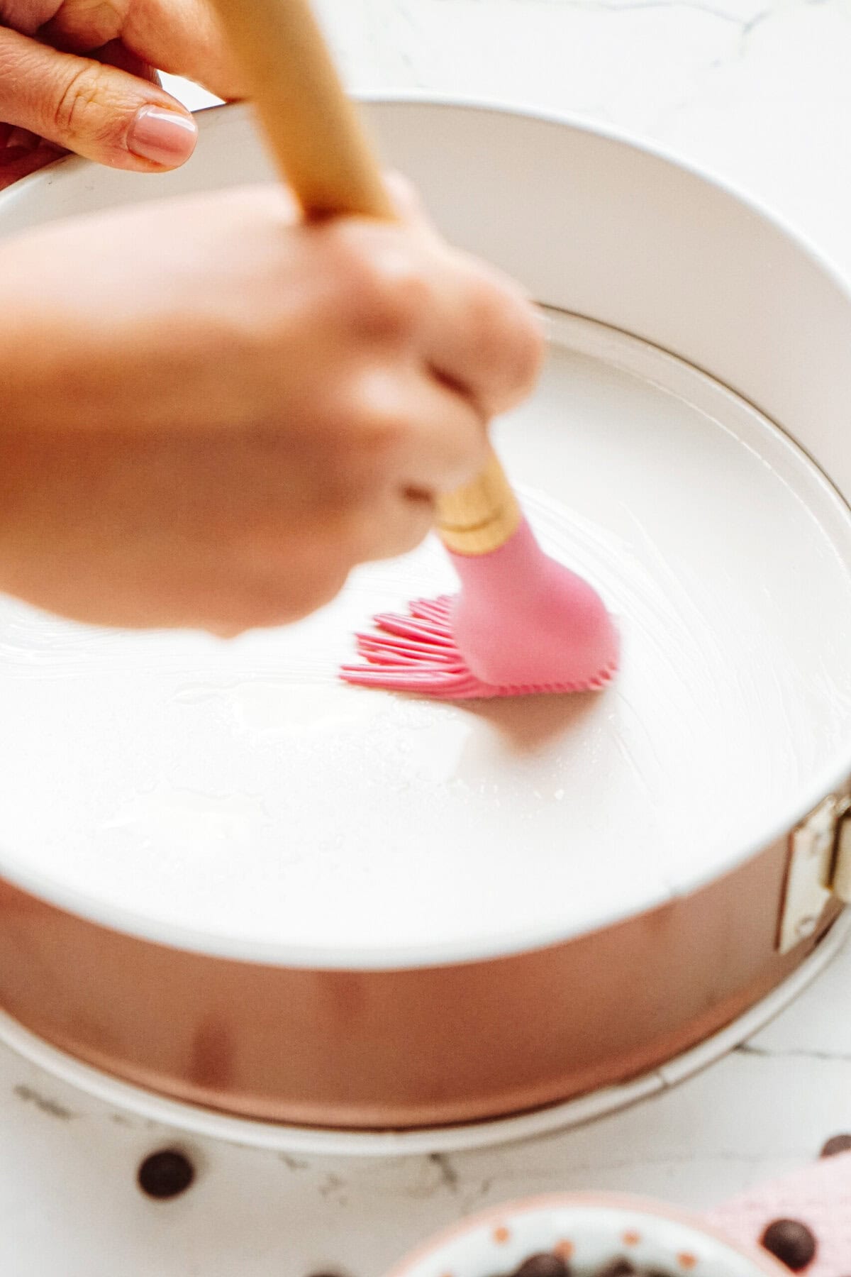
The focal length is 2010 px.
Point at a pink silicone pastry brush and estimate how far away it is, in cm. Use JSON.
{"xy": [493, 613], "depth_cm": 44.6}
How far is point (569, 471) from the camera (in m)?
0.525
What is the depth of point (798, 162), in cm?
55.0
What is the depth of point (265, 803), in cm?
45.8
